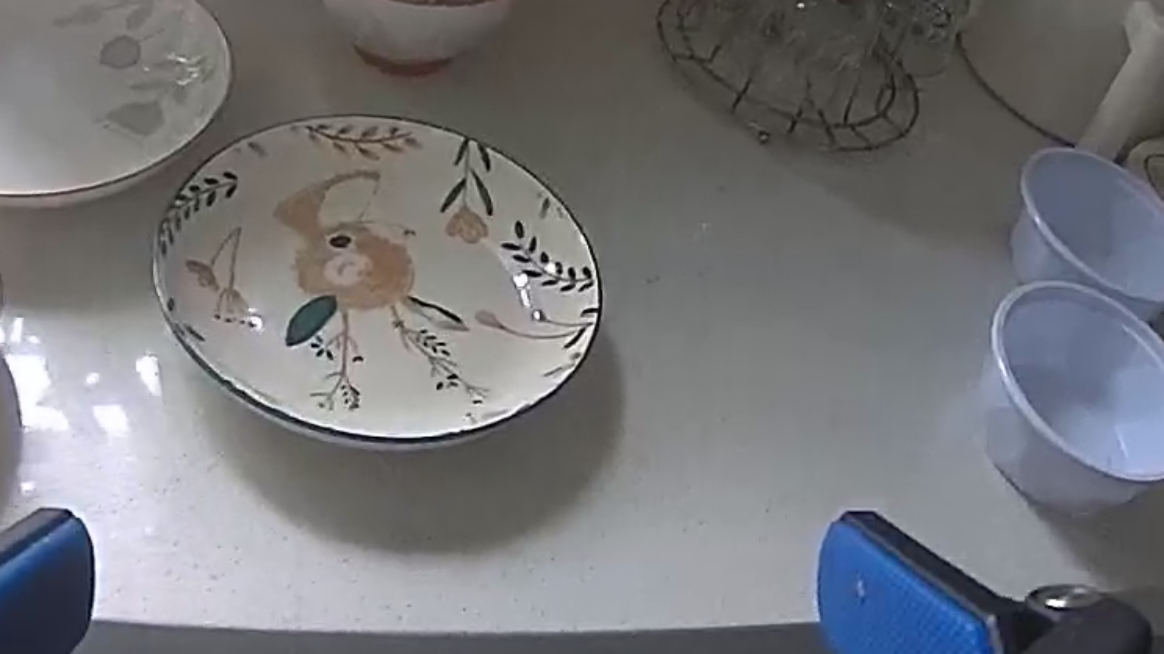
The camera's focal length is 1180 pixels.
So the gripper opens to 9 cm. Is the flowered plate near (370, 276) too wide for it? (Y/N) Y
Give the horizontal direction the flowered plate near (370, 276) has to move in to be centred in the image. right
